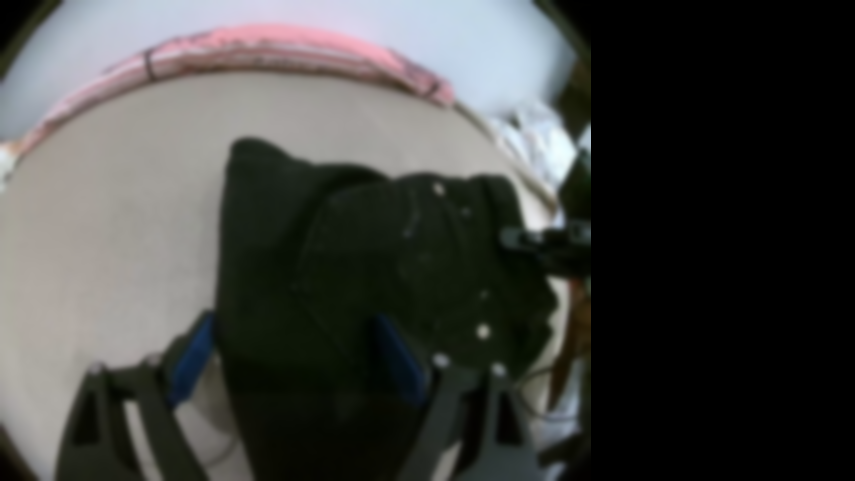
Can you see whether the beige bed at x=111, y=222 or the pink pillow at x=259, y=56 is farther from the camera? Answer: the pink pillow
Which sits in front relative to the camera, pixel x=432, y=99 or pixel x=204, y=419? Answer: pixel x=204, y=419
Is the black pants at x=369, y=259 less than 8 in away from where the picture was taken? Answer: yes
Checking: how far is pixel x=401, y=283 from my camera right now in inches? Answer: 4.4 in
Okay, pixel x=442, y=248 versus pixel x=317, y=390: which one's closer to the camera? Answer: pixel x=317, y=390
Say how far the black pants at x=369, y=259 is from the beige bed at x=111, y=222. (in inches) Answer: 7.6 in
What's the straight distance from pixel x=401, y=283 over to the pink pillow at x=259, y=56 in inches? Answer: 15.5 in
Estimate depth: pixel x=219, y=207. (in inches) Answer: 6.3 in
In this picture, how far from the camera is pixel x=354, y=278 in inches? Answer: 4.4 in
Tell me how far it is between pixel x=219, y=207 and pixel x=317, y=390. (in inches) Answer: 5.4 in
